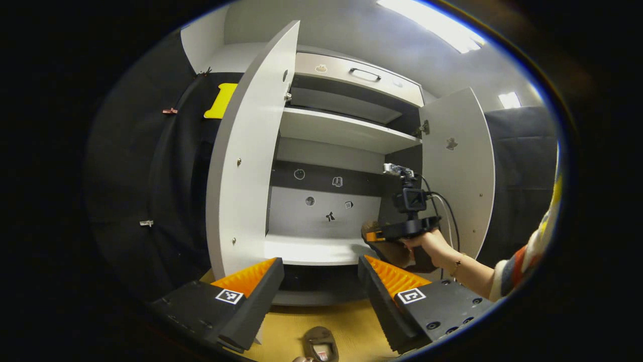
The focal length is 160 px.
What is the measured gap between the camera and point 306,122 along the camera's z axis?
0.46 meters

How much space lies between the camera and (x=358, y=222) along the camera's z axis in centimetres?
70.2

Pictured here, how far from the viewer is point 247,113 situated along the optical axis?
0.15 metres

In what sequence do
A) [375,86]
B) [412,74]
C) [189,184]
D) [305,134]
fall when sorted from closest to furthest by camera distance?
[375,86] < [305,134] < [189,184] < [412,74]

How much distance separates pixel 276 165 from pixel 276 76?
459 millimetres

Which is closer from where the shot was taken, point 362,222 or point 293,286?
point 293,286

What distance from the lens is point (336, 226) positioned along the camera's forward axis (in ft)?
2.24

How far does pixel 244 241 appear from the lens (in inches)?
7.70

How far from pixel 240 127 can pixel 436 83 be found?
2467mm

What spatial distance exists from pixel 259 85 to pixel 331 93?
433 mm

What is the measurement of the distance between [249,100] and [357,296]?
2.127 feet

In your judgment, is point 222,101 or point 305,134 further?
point 222,101

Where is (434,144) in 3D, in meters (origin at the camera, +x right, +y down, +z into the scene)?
(0.348, -0.140, 0.394)

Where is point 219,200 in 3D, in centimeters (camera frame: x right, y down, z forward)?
(-8.8, 1.6, 11.9)

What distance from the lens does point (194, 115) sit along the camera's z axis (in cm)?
64.2

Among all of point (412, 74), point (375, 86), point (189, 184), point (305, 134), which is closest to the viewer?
point (375, 86)

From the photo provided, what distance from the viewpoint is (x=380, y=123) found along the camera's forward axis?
0.70 m

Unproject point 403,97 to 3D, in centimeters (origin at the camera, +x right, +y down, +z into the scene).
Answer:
(29.6, -35.5, 44.5)

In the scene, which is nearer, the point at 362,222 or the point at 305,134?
the point at 305,134

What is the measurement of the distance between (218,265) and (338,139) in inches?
22.75

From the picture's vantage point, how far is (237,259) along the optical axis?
162 mm

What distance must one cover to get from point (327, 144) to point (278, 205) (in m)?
0.36

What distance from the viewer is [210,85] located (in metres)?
0.67
